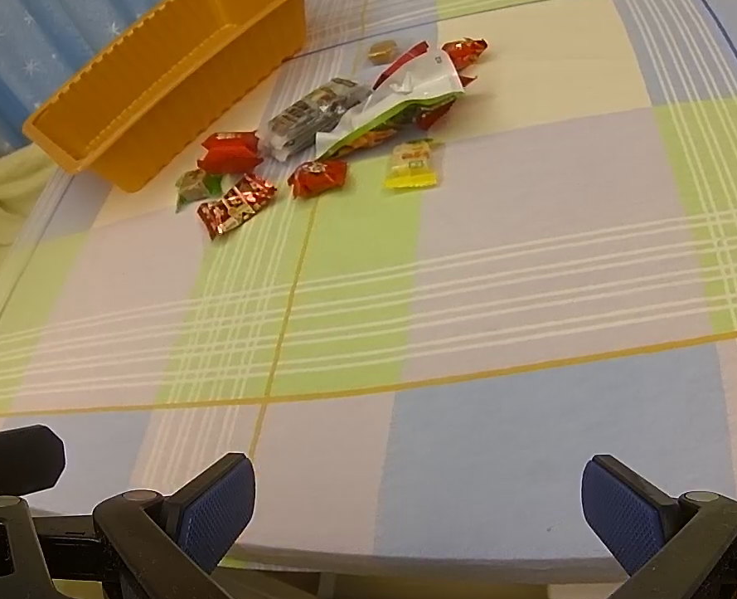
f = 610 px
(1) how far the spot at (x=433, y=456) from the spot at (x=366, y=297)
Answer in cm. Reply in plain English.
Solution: It comes to 10.1 cm.
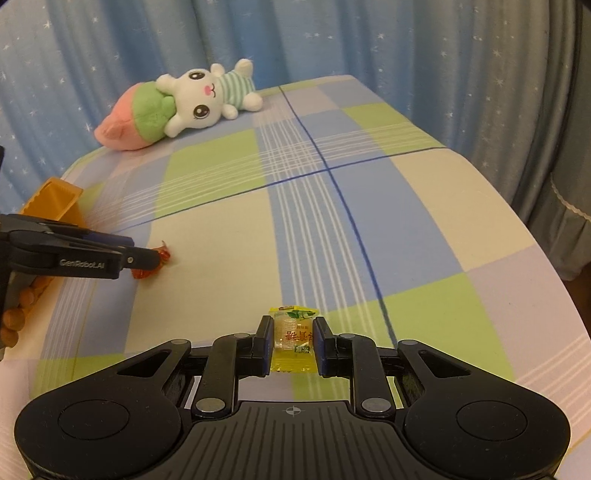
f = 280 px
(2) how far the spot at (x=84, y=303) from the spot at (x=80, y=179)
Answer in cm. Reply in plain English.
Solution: It comes to 41.0 cm.
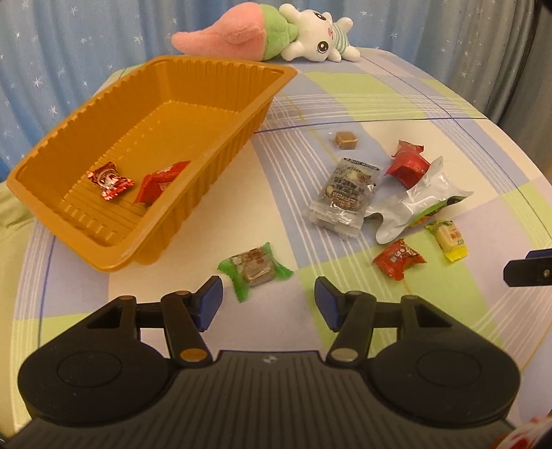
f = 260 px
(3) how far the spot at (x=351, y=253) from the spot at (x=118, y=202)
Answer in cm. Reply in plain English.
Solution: It comes to 21.1 cm.
